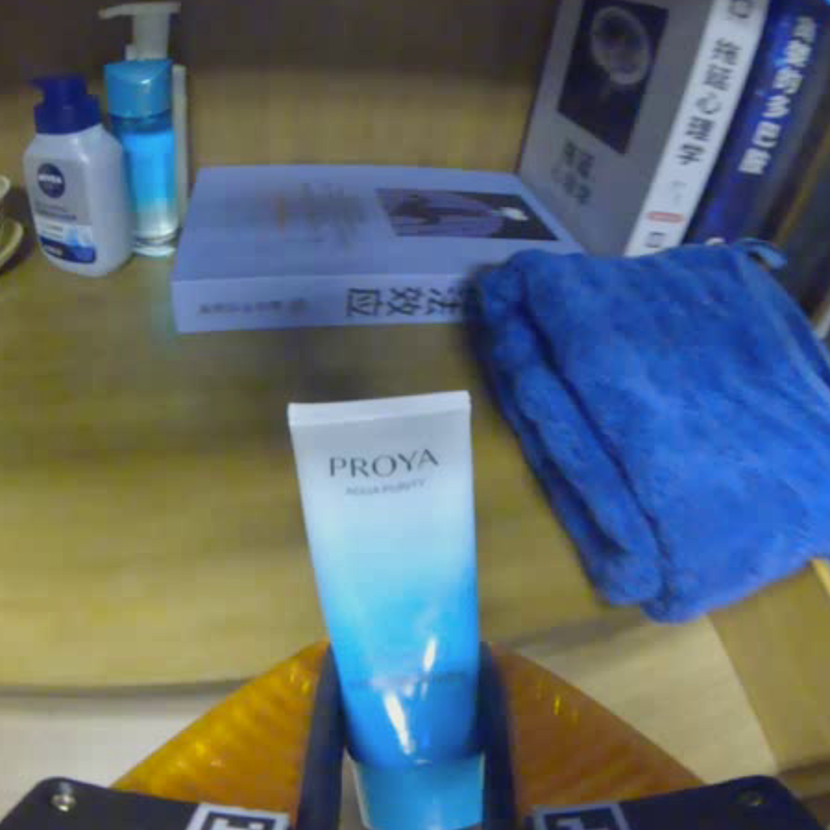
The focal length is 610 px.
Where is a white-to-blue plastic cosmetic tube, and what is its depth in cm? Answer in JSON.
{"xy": [389, 579], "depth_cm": 12.1}
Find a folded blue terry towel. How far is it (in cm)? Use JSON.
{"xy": [679, 433], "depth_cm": 19.4}
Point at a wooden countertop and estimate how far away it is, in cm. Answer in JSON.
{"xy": [32, 479], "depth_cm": 21.2}
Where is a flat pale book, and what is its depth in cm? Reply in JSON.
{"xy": [339, 244], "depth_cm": 30.3}
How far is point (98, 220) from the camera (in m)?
0.27
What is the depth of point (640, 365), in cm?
21.0
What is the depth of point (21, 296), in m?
0.29
